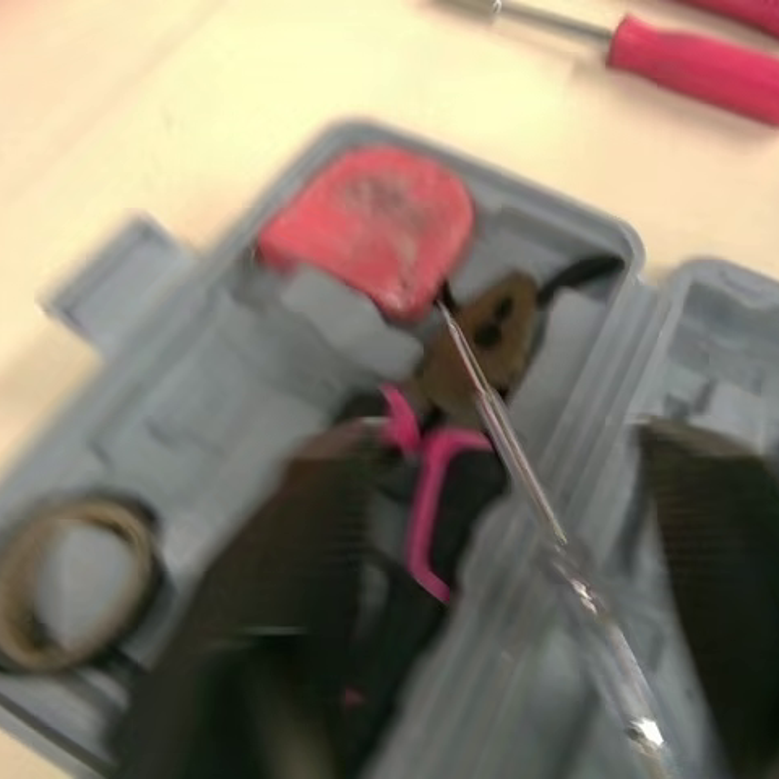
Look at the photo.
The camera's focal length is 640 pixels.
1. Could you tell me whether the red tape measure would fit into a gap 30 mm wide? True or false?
False
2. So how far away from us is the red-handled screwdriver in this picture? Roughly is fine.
The red-handled screwdriver sits about 262 mm away.
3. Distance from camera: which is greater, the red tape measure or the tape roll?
The red tape measure, I'd say.
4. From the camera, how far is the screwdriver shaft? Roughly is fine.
Its depth is about 167 mm.
